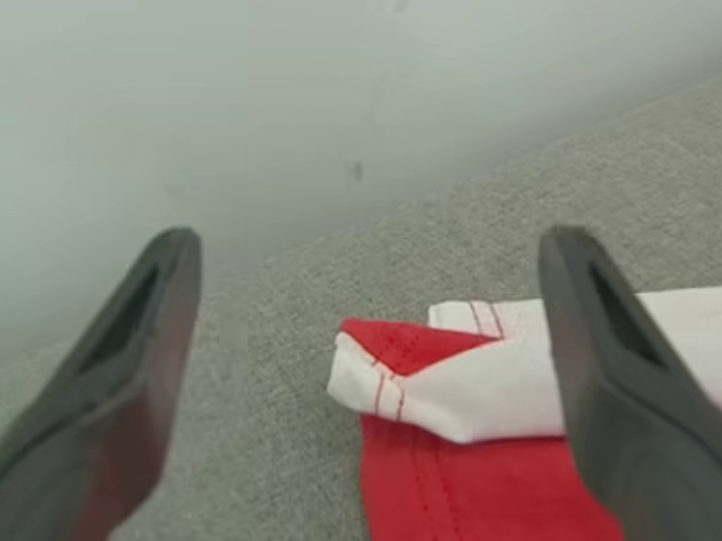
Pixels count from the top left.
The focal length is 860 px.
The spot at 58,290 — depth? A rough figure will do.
The camera is 34 cm from the spot at 58,290.
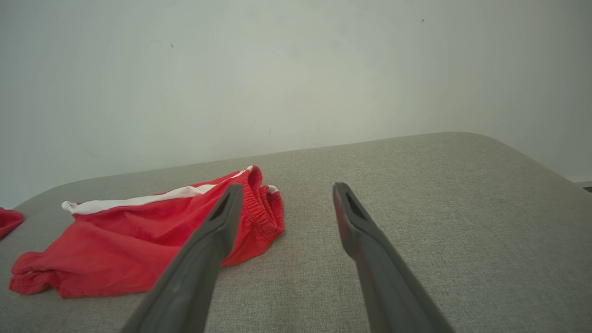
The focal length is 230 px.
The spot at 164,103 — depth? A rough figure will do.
The camera is 56 cm from the spot at 164,103.
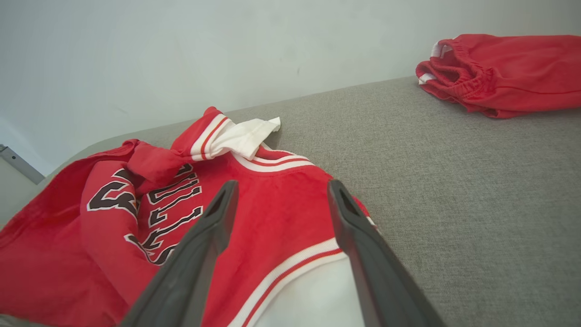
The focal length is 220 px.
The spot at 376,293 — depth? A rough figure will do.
The camera is 6 cm from the spot at 376,293.
